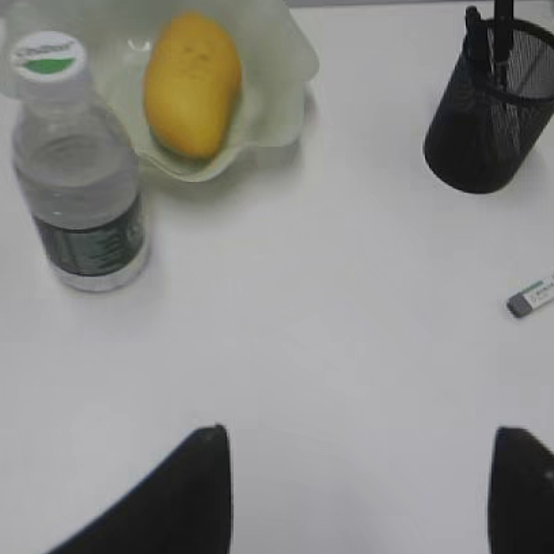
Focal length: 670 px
How wide is the bottle at (75, 158), so I know how far to open the claw?
0.056 m

How wide does the hand have to open to take the pen holder at (497, 106)?
Around 0.072 m across.

Pick the farther one: the bottle at (75, 158) or the pen holder at (497, 106).
The farther one is the pen holder.

